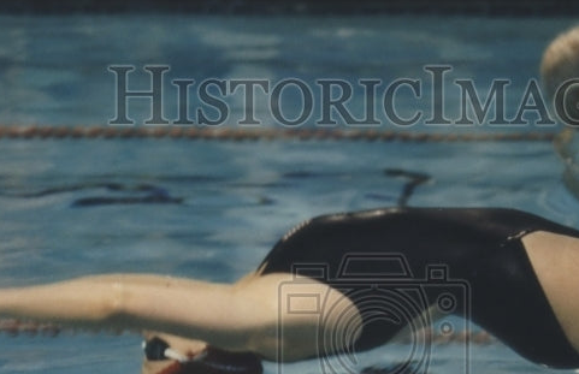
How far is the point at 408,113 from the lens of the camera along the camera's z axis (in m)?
12.4

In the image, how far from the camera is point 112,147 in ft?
37.7

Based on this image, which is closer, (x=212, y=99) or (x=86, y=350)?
(x=86, y=350)

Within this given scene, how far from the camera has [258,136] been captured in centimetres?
1173

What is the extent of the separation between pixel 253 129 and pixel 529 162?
51.4 inches

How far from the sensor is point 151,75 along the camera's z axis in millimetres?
13614

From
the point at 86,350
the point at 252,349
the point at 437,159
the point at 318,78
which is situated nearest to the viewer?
the point at 252,349

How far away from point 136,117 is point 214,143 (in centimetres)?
83

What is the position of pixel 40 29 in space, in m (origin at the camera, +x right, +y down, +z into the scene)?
(-1.17, -0.74, 15.14)

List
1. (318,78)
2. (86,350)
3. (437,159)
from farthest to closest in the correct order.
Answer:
1. (318,78)
2. (437,159)
3. (86,350)

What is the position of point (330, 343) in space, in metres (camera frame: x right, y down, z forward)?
(0.07, 0.29, 5.84)

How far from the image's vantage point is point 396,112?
12.5m

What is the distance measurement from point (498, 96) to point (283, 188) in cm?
251

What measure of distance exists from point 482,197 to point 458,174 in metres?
0.44

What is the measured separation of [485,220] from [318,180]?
468 cm

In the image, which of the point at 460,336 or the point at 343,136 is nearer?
the point at 460,336

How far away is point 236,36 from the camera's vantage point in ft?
49.4

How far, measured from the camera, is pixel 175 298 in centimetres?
555

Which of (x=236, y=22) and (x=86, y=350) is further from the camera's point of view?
(x=236, y=22)

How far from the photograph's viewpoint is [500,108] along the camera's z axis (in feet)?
41.2

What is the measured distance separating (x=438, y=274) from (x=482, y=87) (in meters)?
7.34

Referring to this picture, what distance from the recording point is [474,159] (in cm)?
1116

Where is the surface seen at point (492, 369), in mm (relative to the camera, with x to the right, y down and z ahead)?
(498, 448, 7813)
